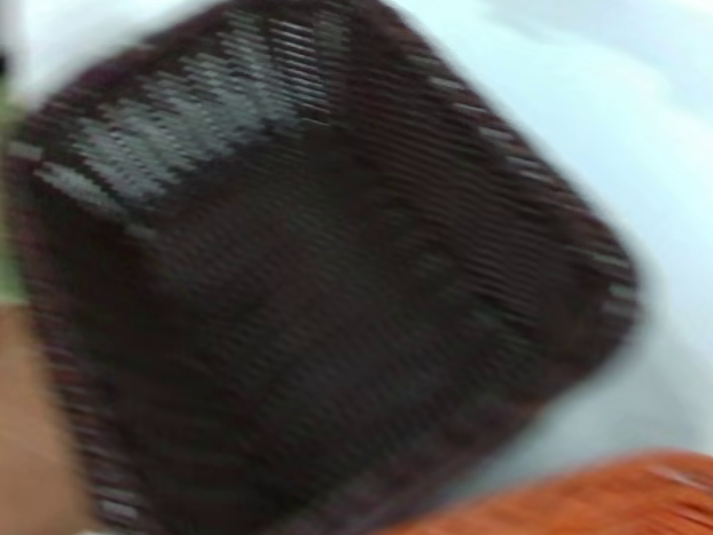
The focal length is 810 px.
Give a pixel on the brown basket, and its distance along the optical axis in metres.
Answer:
(305,280), 0.419 metres

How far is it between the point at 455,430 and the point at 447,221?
0.493ft

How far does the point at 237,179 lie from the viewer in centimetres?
46.5

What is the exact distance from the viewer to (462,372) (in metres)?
0.37

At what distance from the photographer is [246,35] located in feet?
1.42

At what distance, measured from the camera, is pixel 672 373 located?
0.35m

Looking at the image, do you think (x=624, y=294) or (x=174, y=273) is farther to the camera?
(x=174, y=273)

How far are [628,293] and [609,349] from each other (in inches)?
0.91

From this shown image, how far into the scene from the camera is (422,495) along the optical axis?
0.26 metres

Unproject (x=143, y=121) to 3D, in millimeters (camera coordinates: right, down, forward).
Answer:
(-114, -78, 441)

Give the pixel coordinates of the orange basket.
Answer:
[571, 532]

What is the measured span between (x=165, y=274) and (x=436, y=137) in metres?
0.17

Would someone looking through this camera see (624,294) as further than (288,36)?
No

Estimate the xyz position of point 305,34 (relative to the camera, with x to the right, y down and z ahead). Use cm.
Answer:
(-2.7, -12.4, 43.5)

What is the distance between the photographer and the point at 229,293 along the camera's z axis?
0.42 m

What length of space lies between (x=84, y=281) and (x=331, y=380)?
12.2 centimetres

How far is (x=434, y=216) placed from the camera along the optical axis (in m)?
0.41

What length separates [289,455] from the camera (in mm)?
363
